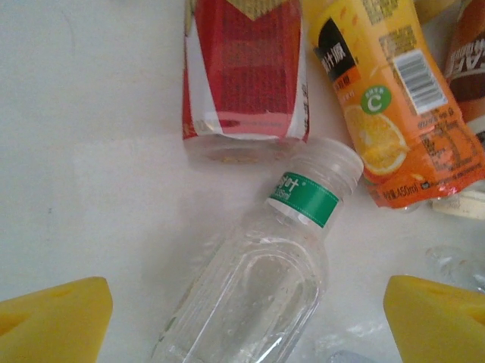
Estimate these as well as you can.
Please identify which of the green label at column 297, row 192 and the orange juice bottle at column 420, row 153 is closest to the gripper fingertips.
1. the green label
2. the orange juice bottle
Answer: 1. the green label
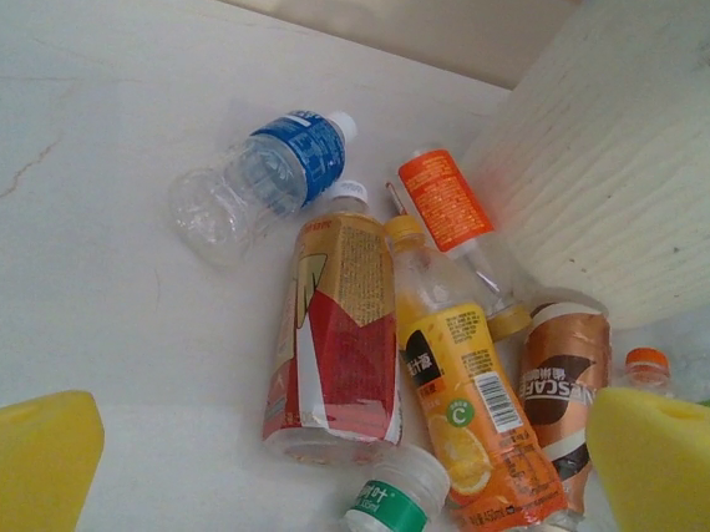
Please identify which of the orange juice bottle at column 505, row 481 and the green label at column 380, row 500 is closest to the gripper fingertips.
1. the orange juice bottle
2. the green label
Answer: 2. the green label
